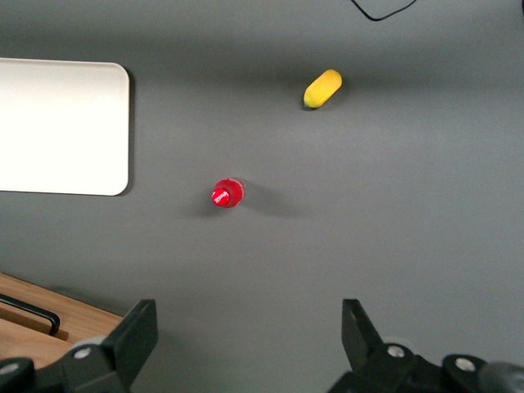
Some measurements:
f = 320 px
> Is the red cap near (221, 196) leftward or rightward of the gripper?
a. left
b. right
a. left
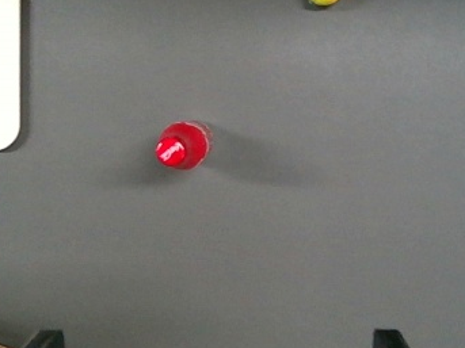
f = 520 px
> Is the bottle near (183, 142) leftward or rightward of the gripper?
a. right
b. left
b. left
